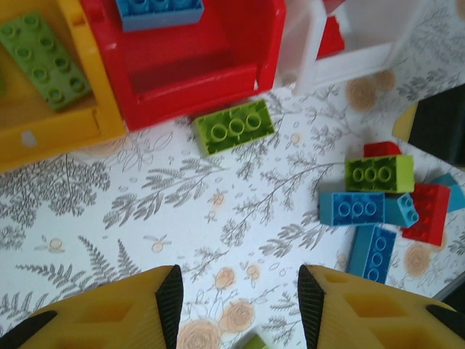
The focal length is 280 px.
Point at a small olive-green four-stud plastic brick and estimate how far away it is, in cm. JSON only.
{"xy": [223, 130], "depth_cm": 23.1}
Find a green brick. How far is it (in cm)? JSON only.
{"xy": [27, 38], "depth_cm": 19.5}
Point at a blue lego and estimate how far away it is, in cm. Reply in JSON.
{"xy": [341, 209], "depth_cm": 27.2}
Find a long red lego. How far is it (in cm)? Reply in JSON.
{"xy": [430, 198], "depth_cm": 29.9}
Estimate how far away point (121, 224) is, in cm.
22.3
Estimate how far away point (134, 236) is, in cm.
22.5
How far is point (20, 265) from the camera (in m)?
0.200
